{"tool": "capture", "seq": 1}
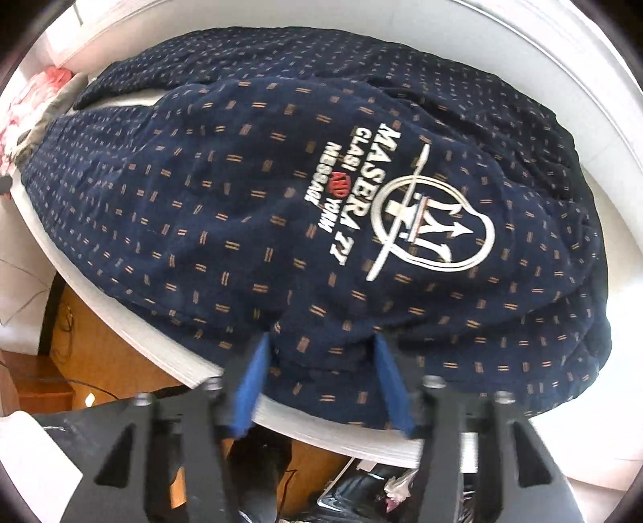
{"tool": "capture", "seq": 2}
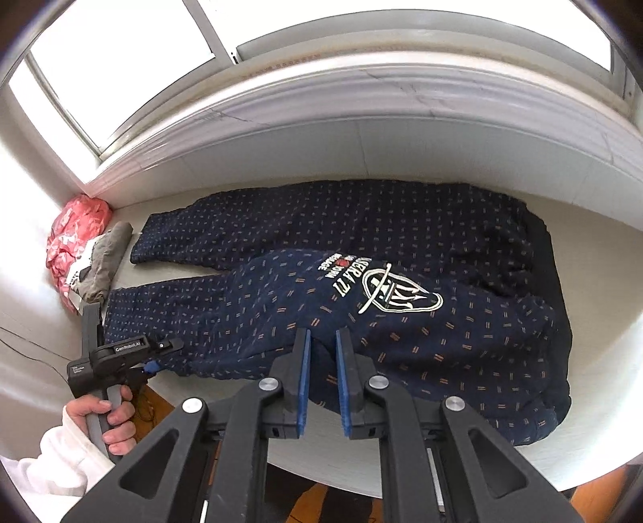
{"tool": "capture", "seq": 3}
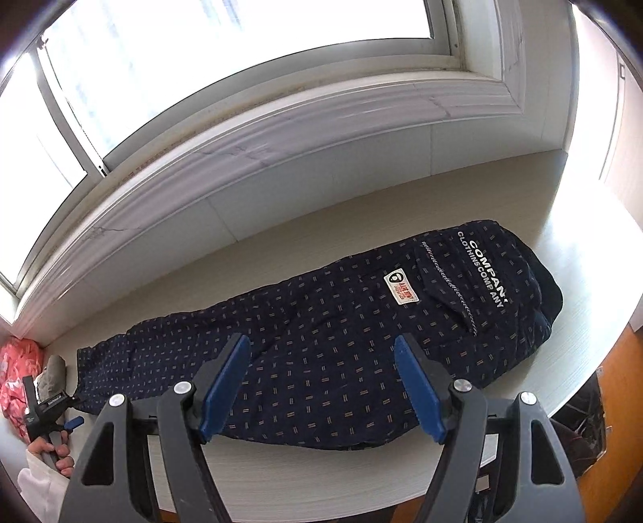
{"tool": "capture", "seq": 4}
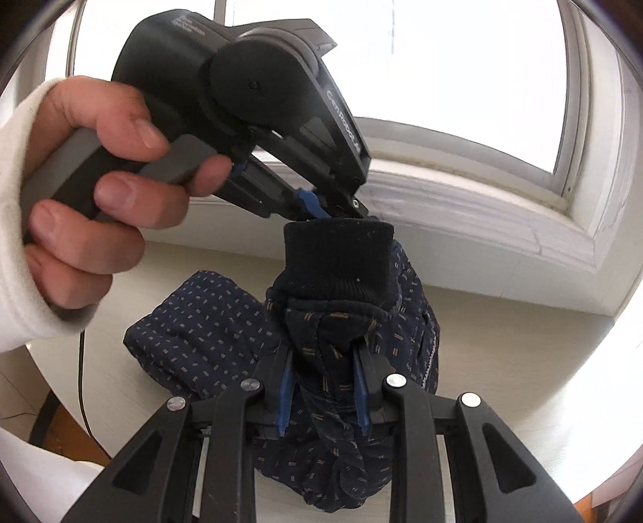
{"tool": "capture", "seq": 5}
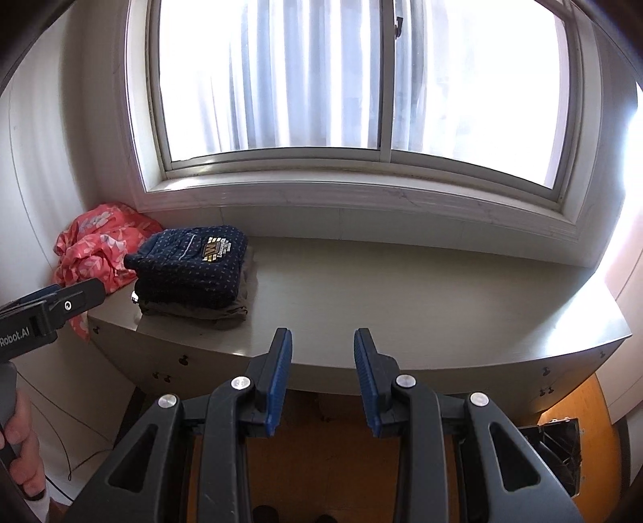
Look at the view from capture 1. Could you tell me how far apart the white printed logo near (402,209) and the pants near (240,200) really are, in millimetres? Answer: approx. 65 millimetres
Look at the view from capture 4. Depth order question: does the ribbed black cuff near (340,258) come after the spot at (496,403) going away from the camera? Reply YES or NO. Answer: NO
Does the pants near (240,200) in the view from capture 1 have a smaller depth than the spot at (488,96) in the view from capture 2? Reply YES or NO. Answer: YES
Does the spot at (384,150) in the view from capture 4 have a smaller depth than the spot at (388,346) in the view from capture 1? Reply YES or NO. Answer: NO
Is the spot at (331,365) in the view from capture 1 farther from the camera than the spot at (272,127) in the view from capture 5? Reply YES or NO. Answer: NO
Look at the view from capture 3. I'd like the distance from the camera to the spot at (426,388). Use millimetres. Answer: approx. 77 millimetres
